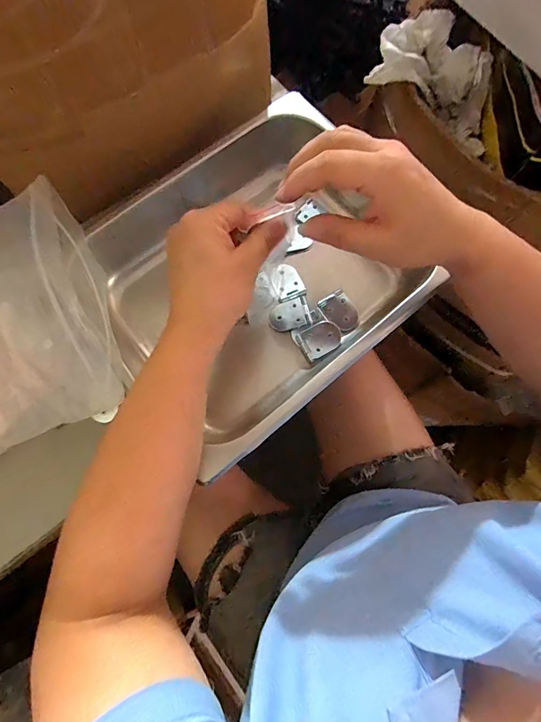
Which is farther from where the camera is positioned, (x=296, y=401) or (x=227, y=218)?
(x=296, y=401)

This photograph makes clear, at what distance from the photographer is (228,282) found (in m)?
0.27

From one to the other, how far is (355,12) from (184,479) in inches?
23.87

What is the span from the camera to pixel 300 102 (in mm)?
408

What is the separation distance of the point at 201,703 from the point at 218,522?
11.60 inches

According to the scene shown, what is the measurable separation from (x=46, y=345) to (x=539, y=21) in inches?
21.93

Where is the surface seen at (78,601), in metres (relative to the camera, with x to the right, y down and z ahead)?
(-0.118, 0.148, 0.234)

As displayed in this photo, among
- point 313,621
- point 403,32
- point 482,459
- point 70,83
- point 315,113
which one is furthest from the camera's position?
point 482,459

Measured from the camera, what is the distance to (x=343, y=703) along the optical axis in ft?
0.68

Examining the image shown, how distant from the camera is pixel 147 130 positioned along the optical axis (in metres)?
0.36

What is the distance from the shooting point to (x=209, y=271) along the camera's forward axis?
0.27m

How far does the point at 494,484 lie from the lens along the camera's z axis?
3.348ft

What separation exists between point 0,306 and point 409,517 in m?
0.41

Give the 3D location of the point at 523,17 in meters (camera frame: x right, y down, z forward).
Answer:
(0.245, -0.332, 0.369)

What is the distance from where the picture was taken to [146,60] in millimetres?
311

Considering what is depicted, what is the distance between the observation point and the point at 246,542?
50.1 centimetres

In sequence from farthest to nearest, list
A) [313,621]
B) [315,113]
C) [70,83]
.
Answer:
[315,113], [70,83], [313,621]

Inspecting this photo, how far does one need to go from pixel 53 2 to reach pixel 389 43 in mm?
363

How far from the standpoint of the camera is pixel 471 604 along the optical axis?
24.3 cm

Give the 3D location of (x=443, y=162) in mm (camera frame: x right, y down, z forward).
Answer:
(207, -236, 454)

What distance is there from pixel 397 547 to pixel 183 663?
17.5 centimetres

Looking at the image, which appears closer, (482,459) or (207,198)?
(207,198)

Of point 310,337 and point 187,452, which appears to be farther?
point 310,337
